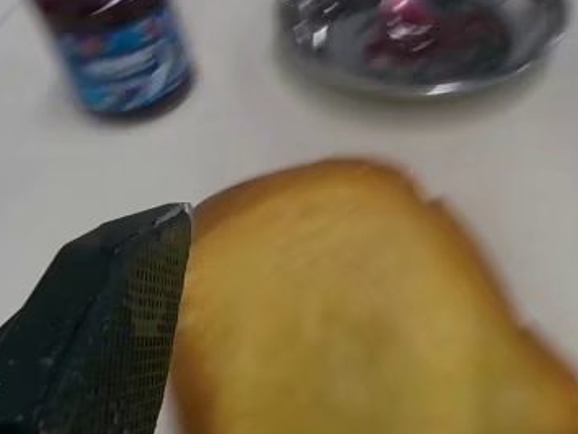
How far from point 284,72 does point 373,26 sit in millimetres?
51

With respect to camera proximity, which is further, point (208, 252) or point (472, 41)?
point (472, 41)

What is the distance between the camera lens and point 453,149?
0.262 m

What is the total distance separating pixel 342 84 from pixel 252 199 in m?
0.074

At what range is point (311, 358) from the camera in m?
0.186

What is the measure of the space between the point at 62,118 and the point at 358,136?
139 mm

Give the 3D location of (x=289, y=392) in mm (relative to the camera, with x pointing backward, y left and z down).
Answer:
(-181, -1, 48)

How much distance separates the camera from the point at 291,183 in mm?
231

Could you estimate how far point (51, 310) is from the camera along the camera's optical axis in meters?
0.070

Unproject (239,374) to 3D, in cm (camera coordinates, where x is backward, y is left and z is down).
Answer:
(-18.7, 1.4, 4.4)

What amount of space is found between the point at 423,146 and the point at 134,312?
0.672ft

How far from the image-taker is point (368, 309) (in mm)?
193

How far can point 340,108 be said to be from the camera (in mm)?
287

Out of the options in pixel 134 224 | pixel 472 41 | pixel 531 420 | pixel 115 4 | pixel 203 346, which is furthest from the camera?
pixel 472 41

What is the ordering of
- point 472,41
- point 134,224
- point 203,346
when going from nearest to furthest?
1. point 134,224
2. point 203,346
3. point 472,41

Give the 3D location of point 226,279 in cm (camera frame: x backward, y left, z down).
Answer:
(-20.9, 2.0, 2.0)

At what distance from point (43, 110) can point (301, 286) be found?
0.179 metres

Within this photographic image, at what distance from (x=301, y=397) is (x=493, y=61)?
0.608 feet

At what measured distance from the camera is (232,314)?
201mm

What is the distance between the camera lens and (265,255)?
213mm

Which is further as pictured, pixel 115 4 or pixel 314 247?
pixel 115 4

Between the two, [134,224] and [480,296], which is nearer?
[134,224]

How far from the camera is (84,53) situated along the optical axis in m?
0.265
